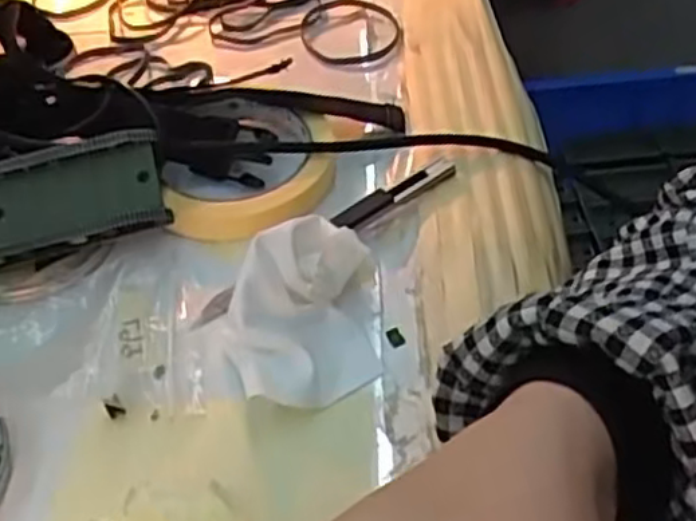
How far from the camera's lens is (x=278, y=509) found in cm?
31.8

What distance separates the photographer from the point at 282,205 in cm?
39.9

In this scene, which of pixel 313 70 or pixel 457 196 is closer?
pixel 457 196

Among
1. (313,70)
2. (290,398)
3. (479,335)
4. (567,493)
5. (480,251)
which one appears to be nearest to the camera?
(567,493)

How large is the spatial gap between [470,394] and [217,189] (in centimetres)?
20.4

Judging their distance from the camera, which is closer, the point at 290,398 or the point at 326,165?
the point at 290,398

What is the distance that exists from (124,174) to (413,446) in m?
0.17

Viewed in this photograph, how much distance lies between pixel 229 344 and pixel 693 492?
180mm

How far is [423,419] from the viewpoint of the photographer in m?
0.33

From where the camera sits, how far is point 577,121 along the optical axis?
874mm

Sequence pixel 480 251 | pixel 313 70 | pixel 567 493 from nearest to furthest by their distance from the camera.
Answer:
pixel 567 493, pixel 480 251, pixel 313 70

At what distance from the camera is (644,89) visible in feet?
2.90

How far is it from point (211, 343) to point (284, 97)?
15.1 centimetres

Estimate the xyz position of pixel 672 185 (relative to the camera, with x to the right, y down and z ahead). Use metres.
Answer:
(0.139, -0.032, 0.374)

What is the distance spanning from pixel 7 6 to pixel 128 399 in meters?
0.27

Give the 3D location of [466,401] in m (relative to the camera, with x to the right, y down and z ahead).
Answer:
(0.037, 0.044, 0.278)

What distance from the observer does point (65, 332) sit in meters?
0.35

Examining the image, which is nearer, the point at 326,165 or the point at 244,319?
the point at 244,319

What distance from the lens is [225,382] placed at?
0.35m

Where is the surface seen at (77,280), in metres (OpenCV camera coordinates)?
(-0.118, 0.009, 0.385)

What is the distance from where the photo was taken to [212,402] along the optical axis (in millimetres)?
337

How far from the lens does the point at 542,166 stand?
43.3 centimetres

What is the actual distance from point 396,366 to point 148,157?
0.477 feet
